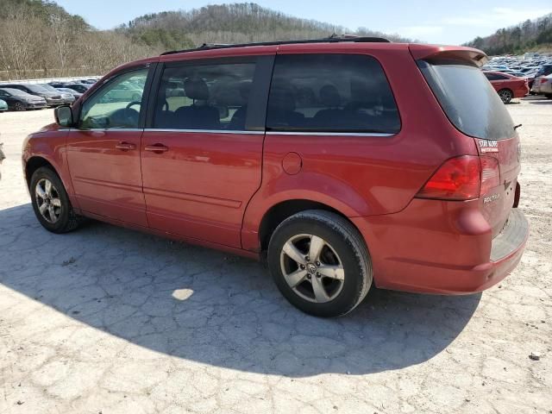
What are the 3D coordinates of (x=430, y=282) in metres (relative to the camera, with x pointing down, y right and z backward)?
(0.46, 0.94, -2.72)

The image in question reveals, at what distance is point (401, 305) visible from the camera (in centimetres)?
338

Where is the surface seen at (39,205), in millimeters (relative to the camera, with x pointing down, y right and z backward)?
(-15, -2711, -5137)

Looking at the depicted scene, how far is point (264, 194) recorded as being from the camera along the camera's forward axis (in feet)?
10.4

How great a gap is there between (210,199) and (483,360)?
7.12 ft

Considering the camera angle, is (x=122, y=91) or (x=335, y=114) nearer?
(x=335, y=114)

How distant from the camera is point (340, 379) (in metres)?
2.57

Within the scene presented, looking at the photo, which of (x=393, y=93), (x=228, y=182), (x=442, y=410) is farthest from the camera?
(x=228, y=182)

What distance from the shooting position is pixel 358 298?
294 centimetres

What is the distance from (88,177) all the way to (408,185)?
10.5 feet

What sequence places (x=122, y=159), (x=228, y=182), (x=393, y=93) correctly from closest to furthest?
1. (x=393, y=93)
2. (x=228, y=182)
3. (x=122, y=159)

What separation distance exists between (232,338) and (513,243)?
1.96 meters

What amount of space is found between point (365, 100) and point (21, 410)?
263 cm

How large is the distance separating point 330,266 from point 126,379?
1.43 meters

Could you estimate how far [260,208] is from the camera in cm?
324

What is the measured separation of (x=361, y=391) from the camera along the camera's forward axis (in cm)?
246

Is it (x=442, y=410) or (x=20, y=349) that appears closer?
(x=442, y=410)

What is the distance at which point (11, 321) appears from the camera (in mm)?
3236

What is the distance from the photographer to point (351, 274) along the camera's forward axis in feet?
9.52

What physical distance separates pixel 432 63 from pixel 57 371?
9.58 feet

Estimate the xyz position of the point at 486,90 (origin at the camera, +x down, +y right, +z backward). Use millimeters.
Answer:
(-810, 1462, -3109)

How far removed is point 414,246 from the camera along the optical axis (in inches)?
106

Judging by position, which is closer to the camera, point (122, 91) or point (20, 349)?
point (20, 349)
